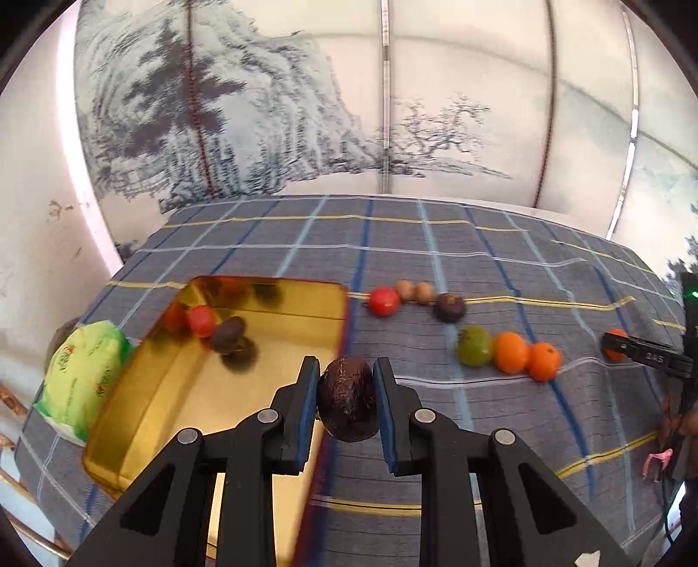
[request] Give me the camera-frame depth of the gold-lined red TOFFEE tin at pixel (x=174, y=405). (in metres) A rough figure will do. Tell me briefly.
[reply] Maybe 0.20 m.
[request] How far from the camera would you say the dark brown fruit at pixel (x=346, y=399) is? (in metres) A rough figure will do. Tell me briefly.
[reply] Close to 0.10 m.
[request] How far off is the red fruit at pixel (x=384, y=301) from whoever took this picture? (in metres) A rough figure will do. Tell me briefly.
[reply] Roughly 0.27 m.
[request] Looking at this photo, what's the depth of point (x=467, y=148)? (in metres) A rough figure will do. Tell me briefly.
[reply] 0.60 m, roughly.
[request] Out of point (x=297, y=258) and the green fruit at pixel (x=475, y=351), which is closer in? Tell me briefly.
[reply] I'd say the green fruit at pixel (x=475, y=351).
